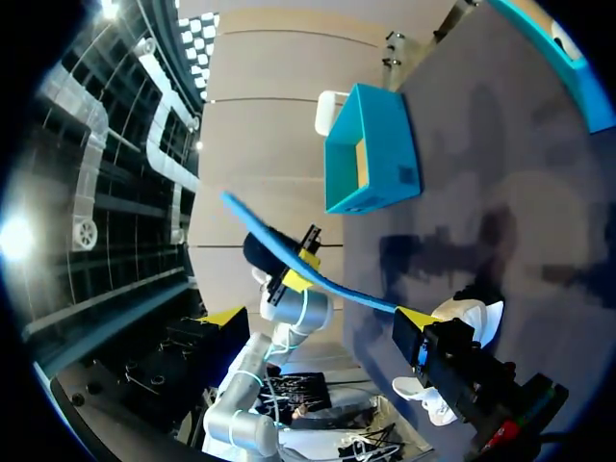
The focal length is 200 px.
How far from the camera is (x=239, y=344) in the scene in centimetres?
9.0

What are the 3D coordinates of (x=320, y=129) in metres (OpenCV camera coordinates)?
(-0.008, -0.967, 1.646)

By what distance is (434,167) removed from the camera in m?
0.373

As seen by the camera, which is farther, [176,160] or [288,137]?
[176,160]

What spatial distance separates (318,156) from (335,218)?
0.632 meters

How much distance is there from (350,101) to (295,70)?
62.73 inches

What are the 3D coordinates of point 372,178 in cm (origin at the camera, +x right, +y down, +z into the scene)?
(10.5, -11.9, 39.4)

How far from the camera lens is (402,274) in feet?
1.656

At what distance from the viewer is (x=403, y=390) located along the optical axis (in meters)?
0.222

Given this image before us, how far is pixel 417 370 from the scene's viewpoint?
0.076 meters

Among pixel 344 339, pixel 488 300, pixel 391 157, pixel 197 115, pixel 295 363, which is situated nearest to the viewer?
pixel 488 300

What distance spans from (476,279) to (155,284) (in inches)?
254.16

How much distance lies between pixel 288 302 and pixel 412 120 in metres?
0.539

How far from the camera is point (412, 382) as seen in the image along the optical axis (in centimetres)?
23.7

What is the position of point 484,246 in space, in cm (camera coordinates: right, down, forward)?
(27.1, 1.7, 25.7)

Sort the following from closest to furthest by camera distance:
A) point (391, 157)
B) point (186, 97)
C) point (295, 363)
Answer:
point (391, 157) → point (295, 363) → point (186, 97)

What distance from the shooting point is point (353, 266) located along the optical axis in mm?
860

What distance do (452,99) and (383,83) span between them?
6.727ft

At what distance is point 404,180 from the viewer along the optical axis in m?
0.414

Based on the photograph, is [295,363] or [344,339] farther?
[295,363]

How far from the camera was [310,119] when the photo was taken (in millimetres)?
1722

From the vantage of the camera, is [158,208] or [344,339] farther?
[158,208]

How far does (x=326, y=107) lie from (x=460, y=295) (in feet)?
5.809
